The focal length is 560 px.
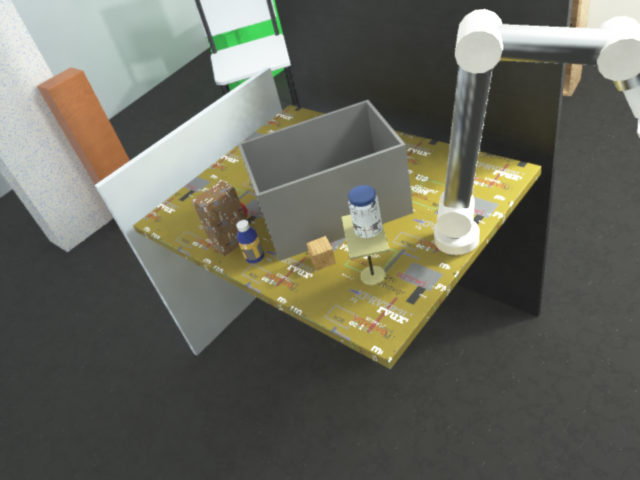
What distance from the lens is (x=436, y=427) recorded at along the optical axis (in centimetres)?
179.7

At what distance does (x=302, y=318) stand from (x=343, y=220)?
251mm

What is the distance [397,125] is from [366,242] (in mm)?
767

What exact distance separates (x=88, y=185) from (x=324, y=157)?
1.737m

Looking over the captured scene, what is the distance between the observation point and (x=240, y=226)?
140.6 cm

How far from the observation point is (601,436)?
5.491ft

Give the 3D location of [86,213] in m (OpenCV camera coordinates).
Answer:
(-1.217, -0.138, 2.898)

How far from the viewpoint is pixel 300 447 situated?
72.45 inches

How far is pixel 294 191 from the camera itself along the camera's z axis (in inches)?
52.57

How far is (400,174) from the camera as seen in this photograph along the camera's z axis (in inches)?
55.01

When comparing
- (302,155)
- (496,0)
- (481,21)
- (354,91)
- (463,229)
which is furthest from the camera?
(354,91)

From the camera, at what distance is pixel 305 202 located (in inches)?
53.74

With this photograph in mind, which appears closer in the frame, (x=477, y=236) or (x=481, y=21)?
(x=481, y=21)

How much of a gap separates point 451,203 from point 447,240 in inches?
4.35

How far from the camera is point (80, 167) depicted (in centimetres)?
279.2

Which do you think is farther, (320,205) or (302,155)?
(302,155)

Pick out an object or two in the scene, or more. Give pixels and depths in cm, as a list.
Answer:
- box [220, 216]: 144.8 cm
- bottle [249, 242]: 142.1 cm

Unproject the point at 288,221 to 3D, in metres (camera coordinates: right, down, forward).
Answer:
(-0.078, -0.046, 1.386)
